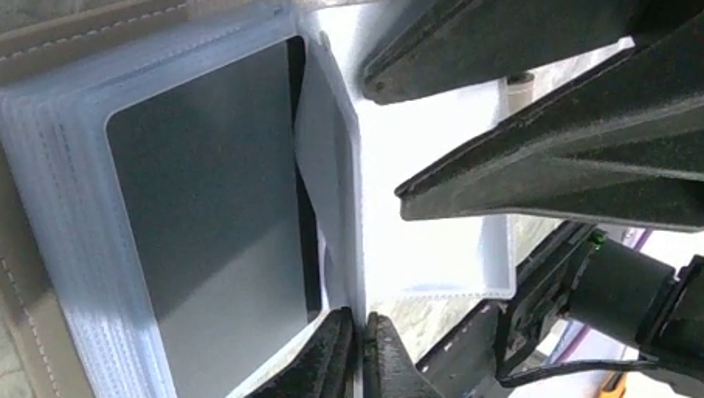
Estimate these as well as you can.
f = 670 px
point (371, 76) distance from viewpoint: 6.8 in
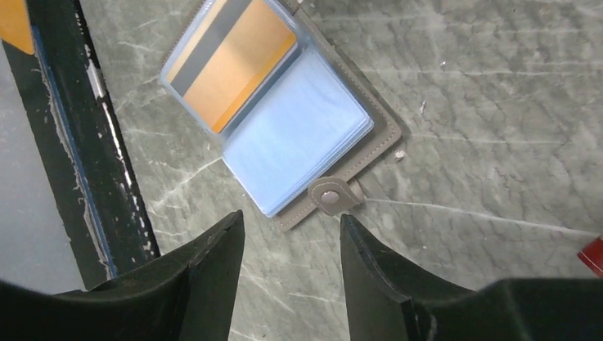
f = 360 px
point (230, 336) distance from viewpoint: 11.3 in
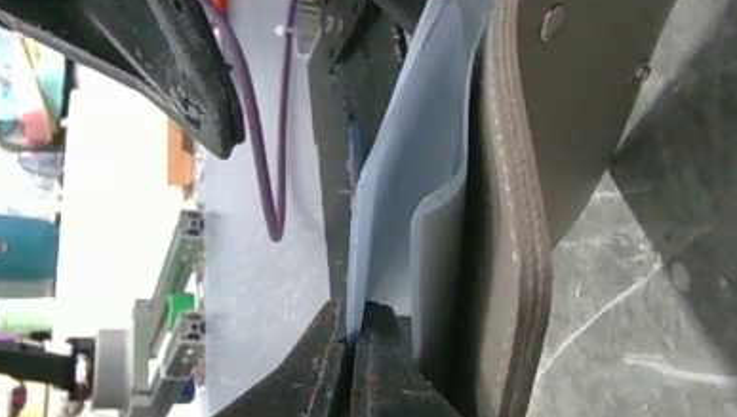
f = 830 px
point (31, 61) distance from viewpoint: 121.9 in
